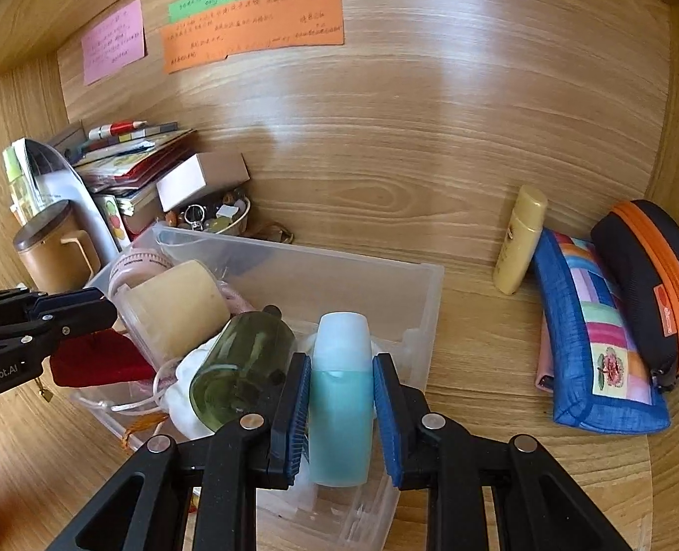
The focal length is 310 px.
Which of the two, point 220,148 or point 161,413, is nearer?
point 161,413

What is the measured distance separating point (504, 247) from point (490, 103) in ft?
0.432

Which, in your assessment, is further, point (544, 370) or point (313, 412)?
point (544, 370)

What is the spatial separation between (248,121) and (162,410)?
27.4 cm

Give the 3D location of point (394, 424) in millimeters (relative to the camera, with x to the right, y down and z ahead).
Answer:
(15, 39, 73)

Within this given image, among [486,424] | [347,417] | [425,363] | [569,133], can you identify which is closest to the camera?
[347,417]

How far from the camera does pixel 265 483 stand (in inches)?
2.34

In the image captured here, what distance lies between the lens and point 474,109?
0.218 meters

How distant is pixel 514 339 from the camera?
228 millimetres

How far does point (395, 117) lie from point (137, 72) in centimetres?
31.7

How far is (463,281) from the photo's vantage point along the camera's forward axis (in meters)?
0.287

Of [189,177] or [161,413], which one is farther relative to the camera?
[189,177]

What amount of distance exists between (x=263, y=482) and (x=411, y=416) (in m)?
0.043

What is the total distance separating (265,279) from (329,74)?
0.622 ft

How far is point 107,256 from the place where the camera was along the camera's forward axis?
0.933ft

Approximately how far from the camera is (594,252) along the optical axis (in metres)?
0.211

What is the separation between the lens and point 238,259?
230 mm

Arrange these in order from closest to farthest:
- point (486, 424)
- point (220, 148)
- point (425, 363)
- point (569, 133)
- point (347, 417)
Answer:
1. point (347, 417)
2. point (425, 363)
3. point (486, 424)
4. point (569, 133)
5. point (220, 148)

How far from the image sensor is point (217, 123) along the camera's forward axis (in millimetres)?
288

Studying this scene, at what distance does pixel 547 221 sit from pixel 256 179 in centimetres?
31.1

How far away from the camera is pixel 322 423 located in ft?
0.326

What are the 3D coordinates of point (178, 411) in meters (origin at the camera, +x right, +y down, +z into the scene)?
(-0.081, 0.068, 0.129)

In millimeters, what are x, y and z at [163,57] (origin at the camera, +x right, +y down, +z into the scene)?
(-199, -252, 240)
